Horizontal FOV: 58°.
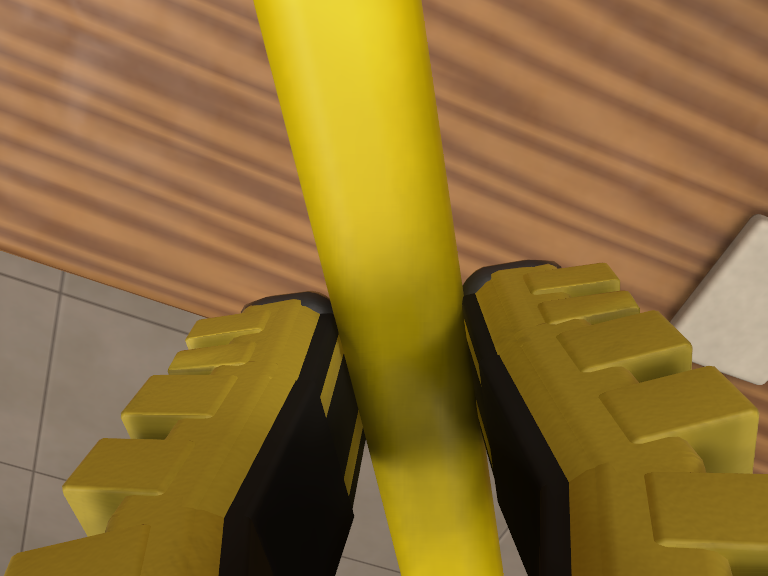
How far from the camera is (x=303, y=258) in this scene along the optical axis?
37.3 centimetres

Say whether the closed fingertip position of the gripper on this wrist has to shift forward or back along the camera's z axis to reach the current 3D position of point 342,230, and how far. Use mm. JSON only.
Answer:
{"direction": "back", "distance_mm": 17}

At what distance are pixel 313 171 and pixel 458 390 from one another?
0.045 m

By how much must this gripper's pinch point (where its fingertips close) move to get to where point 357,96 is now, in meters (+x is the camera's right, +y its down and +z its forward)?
(-0.008, -0.042, -0.028)

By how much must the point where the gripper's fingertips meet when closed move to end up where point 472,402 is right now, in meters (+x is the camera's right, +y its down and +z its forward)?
(0.011, 0.003, 0.002)

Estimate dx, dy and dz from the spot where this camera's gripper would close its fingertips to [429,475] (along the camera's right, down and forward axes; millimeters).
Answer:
(4, 16, 6)

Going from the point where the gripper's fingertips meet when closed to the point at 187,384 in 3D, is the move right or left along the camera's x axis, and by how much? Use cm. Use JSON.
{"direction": "left", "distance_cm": 3.3}

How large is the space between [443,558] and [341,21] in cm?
10.1

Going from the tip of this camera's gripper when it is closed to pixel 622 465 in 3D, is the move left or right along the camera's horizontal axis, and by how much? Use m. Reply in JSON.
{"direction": "right", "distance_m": 0.021}

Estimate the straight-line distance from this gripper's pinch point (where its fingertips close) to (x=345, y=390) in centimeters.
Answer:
1.1

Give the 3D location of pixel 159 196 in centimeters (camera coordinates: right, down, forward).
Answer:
(-11.6, -4.7, 35.6)

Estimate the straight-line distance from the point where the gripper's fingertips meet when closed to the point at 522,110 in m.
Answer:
0.237

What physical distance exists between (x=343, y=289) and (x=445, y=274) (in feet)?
0.052

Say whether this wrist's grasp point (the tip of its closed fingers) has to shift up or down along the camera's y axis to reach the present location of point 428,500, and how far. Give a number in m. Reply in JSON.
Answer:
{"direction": "down", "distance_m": 0.022}

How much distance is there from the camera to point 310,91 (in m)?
0.090

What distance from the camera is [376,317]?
10.6cm

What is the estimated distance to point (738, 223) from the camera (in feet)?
1.148

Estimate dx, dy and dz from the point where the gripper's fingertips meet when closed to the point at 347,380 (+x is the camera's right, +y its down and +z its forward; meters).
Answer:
(-0.011, -0.001, 0.002)

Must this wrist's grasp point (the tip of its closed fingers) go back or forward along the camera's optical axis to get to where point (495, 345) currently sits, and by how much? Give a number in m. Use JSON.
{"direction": "back", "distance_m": 0.018}

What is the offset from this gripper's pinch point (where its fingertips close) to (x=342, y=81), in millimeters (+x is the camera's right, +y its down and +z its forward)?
(-10, -44, -29)
